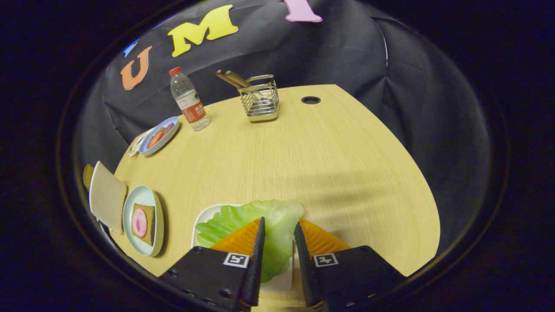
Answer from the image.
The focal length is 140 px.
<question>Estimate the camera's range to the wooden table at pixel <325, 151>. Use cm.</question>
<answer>23.3 cm or so.</answer>
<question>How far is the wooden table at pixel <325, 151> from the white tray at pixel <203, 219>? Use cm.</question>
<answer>approx 23.2 cm</answer>
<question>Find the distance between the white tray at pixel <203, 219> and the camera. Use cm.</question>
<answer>That's 16.1 cm.</answer>
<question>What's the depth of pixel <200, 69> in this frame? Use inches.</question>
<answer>17.3 in, roughly.</answer>
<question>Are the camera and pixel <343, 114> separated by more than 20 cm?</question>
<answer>yes</answer>
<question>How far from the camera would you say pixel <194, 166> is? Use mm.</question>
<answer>About 255 mm from the camera.</answer>
